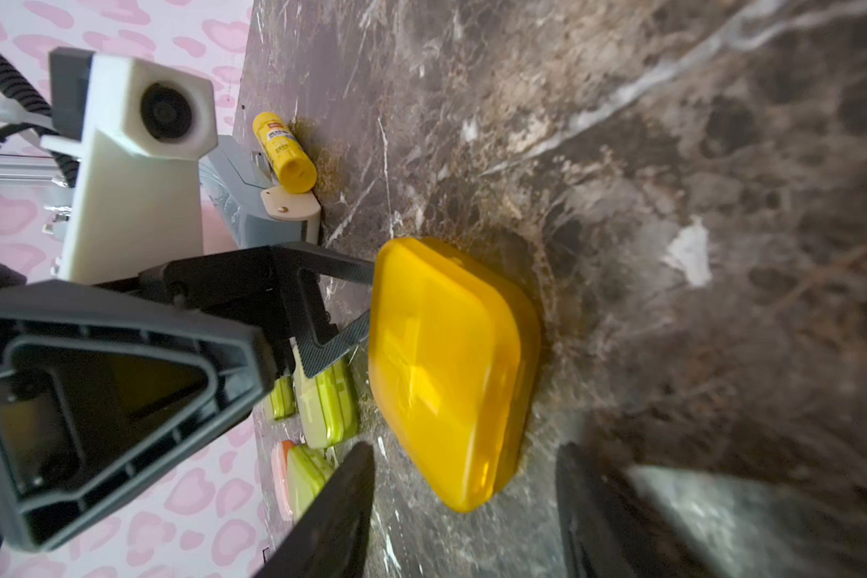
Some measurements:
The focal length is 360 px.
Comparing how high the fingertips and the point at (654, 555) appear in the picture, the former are higher.
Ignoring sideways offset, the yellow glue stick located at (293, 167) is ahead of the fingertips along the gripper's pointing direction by 7 inches.
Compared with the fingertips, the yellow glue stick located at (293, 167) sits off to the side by 5 inches to the left.
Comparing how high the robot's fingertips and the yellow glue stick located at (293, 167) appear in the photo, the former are lower.
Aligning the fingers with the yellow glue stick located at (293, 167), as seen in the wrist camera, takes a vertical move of 1 inch up.
